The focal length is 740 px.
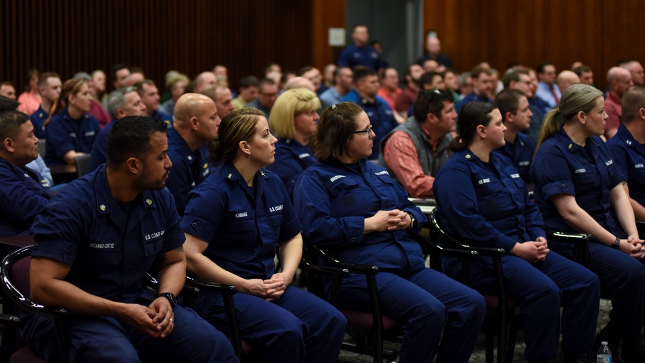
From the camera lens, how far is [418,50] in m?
13.8

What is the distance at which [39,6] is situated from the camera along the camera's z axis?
33.6 ft

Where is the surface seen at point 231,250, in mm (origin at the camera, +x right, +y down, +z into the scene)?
(-352, 268, 2854)

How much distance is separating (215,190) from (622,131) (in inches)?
101

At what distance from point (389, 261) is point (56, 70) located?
28.5 ft

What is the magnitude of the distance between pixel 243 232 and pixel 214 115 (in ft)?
4.59

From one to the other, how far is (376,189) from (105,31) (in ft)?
29.0

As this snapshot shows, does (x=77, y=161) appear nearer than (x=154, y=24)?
Yes

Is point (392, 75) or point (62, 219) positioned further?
point (392, 75)

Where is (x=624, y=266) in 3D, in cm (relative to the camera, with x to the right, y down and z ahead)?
(145, 41, 354)

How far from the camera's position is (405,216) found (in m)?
3.20

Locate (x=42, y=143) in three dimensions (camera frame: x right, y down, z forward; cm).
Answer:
(-224, -31, 593)

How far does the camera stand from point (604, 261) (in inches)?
141

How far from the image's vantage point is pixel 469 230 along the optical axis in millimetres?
3346

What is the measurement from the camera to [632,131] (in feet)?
13.8

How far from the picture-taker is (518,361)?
3.64 m

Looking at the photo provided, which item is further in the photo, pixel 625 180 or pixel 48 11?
pixel 48 11

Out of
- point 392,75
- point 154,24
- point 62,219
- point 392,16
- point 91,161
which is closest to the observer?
point 62,219

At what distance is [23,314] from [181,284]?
52cm

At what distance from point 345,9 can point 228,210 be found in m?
11.4

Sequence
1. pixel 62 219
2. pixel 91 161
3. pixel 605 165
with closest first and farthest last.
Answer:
pixel 62 219, pixel 605 165, pixel 91 161

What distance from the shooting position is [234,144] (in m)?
2.93

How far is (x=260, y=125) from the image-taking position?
2.96 metres
